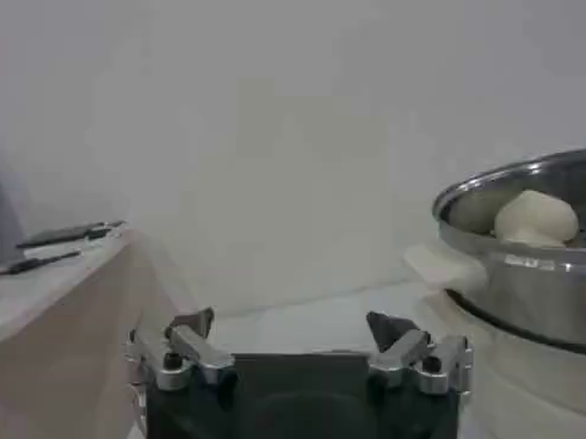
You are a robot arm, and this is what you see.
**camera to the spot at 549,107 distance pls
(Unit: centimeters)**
63.1 centimeters

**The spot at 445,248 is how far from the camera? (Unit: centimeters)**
34.1 centimeters

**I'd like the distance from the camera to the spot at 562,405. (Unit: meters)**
0.298 meters

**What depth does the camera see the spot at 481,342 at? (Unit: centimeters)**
33.7 centimeters

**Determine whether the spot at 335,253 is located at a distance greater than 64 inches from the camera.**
no

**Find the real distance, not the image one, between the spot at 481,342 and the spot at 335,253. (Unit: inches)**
15.8 inches

